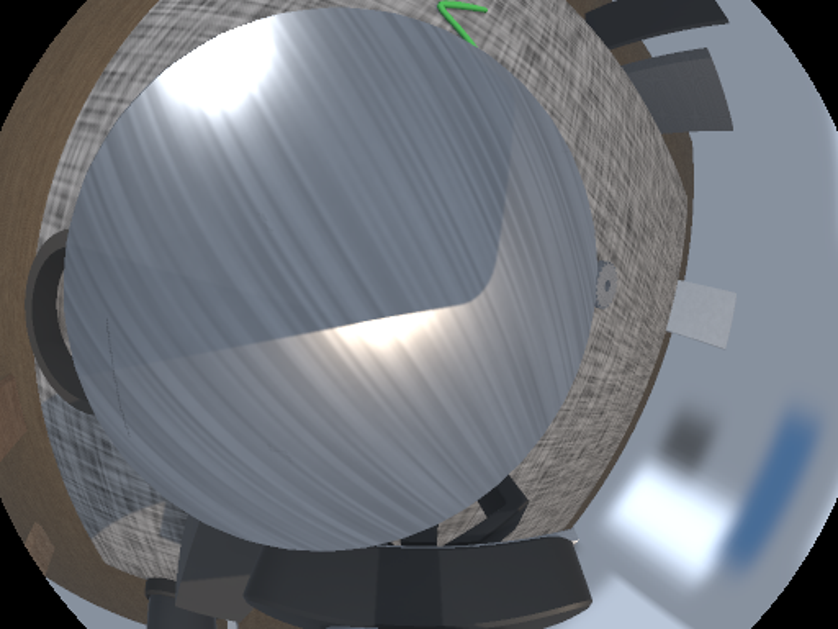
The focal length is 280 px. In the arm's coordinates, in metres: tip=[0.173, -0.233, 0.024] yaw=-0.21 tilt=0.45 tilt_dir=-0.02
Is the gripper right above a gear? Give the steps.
Gear: pixel (609, 279)
Spot straight below the gripper: (414, 391)
Offset right in the picture: about 0.197 m
Offset up in the picture: about 0.067 m
Picture right, in the arm's axes = (cos(yaw), sin(yaw)) = (cos(-0.21), sin(-0.21)) = (0.978, -0.208)
Picture up, in the arm's axes = (-sin(yaw), cos(yaw)) = (0.208, 0.978)
Move = offset right * picture right + offset up * picture up = 0.197 * (0.978, -0.208) + 0.067 * (0.208, 0.978) = (0.207, 0.025) m
Goal = tip + move = (0.173, -0.233) + (0.207, 0.025) = (0.380, -0.208) m
Length of the move = sqrt(0.207^2 + 0.025^2) = 0.209 m
Lined up (within 0.02 m)? 0.209 >= 0.02, so no
